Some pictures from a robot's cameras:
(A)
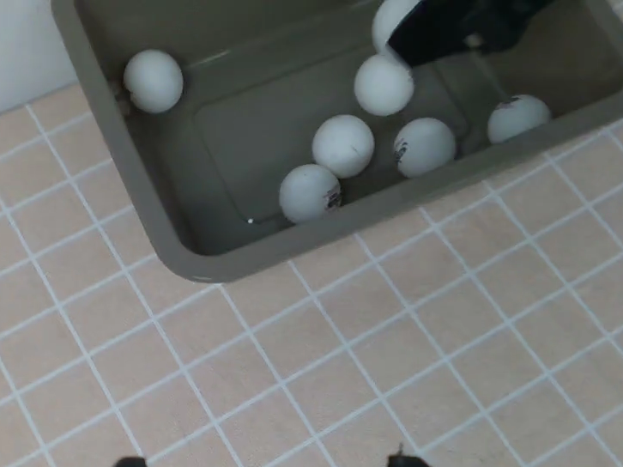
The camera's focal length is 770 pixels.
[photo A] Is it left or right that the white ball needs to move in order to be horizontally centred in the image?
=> Right
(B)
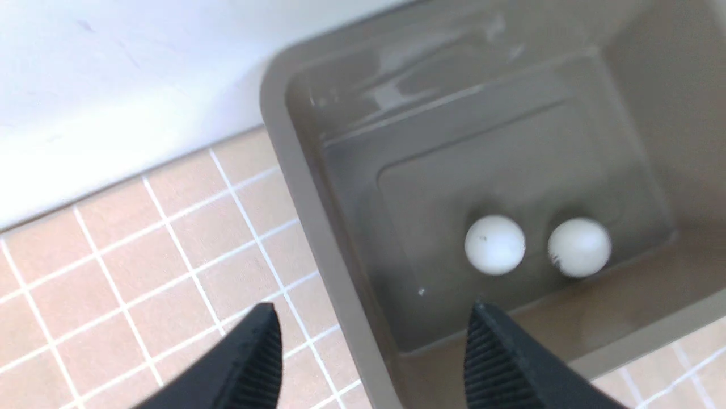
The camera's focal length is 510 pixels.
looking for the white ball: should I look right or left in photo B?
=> Right
